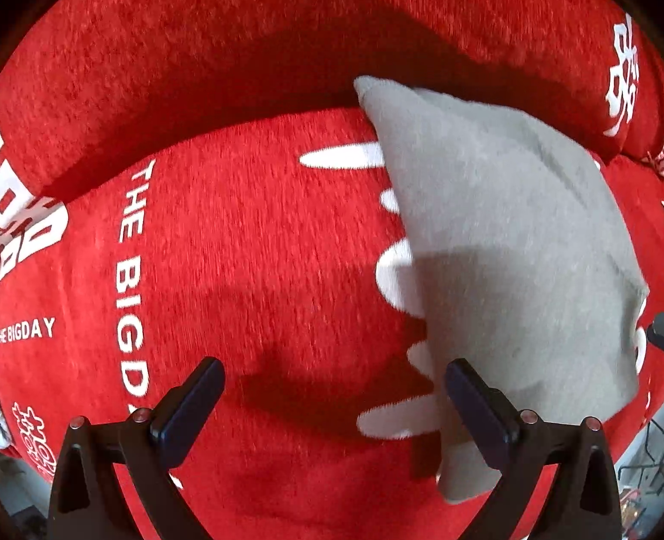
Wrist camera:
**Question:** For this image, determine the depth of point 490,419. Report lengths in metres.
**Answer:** Somewhere near 0.067 m.

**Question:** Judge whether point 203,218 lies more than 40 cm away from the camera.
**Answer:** No

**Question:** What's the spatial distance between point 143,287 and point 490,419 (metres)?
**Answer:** Around 0.241 m, point to point.

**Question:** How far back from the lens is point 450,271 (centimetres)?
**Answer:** Looks like 13.5 cm.

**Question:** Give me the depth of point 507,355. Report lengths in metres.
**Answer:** Close to 0.111 m.

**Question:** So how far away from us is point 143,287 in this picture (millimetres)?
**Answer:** Close to 178 mm.

